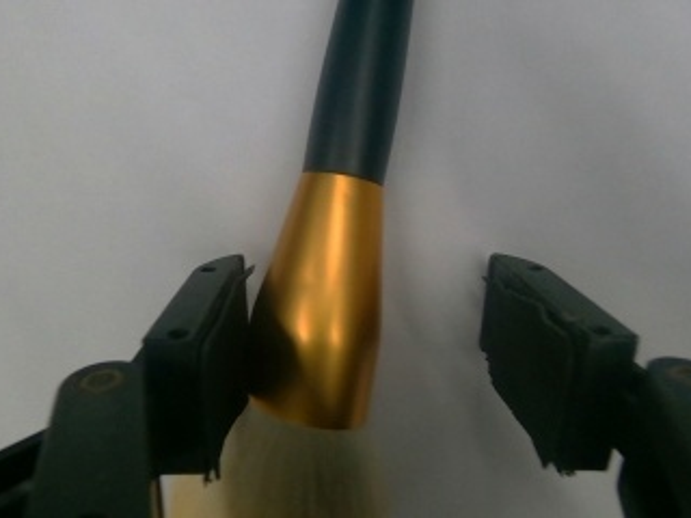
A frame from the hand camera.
[request] Estimate depth: the makeup brush at (329, 292).
1. 0.049 meters
2. 0.183 meters
3. 0.076 meters
4. 0.118 meters
[reply] 3
[request] depth of the point at (441, 182)
1. 0.106 meters
2. 0.068 meters
3. 0.166 meters
4. 0.258 meters
[reply] 1
[request] Depth to the point at (301, 413), please.
1. 0.076 meters
2. 0.131 meters
3. 0.044 meters
4. 0.025 meters
[reply] 1
[request] Is the separation between the point at (679, 206) and the camera under 0.05 meters?
1. No
2. Yes
[reply] 1
[request] Tell me how far into the scene the point at (435, 430) sits, measured from the camera.
1. 0.162 meters
2. 0.110 meters
3. 0.351 meters
4. 0.239 meters
[reply] 2
[request] Report the point-to-point distance between the makeup brush at (329, 292) and the point at (664, 119).
1. 0.150 meters
2. 0.085 meters
[reply] 2
[request] How long would a straight line from the point at (679, 206) to the point at (301, 413) be?
1. 0.052 meters
2. 0.165 meters
3. 0.093 meters
[reply] 3
[request] Say the depth of the point at (664, 119).
1. 0.053 meters
2. 0.014 meters
3. 0.027 meters
4. 0.104 meters
[reply] 4
